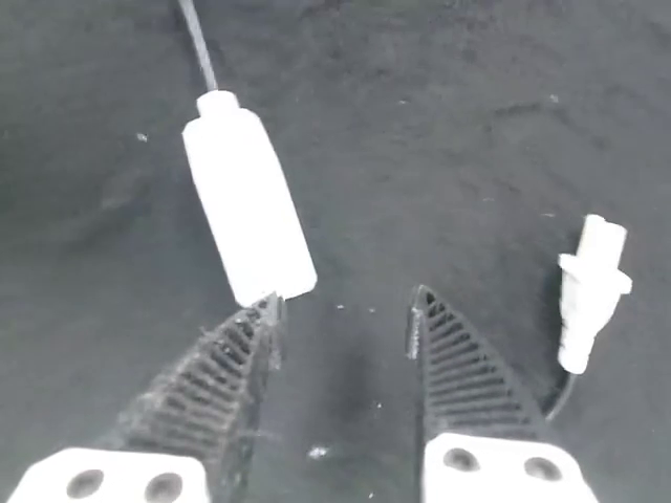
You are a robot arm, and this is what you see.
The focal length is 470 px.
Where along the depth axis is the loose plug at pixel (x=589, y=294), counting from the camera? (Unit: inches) 6.0 in
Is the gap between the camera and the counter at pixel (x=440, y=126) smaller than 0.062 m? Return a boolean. false
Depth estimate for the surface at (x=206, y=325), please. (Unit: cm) 15.0 cm
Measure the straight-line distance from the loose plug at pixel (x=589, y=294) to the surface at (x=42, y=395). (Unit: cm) 17.3 cm
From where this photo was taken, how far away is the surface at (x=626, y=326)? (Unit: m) 0.172 m
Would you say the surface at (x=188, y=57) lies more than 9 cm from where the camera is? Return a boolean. true
